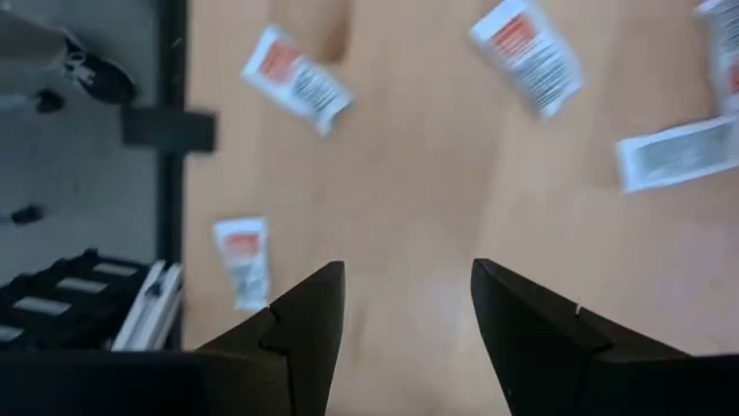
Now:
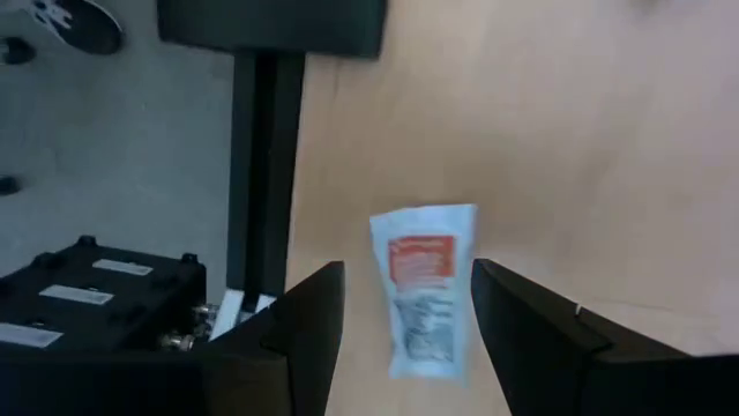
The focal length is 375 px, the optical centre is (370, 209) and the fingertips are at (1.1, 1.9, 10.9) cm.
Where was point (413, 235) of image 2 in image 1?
[237, 233]
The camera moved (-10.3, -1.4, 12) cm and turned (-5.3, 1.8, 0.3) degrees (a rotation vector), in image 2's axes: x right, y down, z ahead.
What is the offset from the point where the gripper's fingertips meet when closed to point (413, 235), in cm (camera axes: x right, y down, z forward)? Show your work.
Match in image 1: (237, 233)
Lens distortion: small
Corrected for the turn = (237, 233) rotated by (5.3, -1.8, -0.3) degrees = (224, 199)
Parallax in x = 224 - 413 = -189 px
Pixels from centre = 224 - 370 = -146 px
Depth = (focal length × move right - pixels from centre × move ahead) / parallax = (375 × (-10.3) - (-146) × 12) / (-189) = (-3862.5 - (-1752)) / (-189) = -2110.5 / (-189) = 11.2 cm
Right of the camera = (x - centre x) × depth / focal length = (413 - 370) × 11.2 / 375 = 1.3 cm
Down from the camera = (y - centre y) × depth / focal length = (235 - 209) × 11.2 / 375 = 0.8 cm
From the fingertips = (right, down, depth) - fingertips = (1.3, 0.8, 11.2) - (1.1, 1.9, 10.9) = (0.2, -1.1, 0.3) cm
Between the fingers? maybe
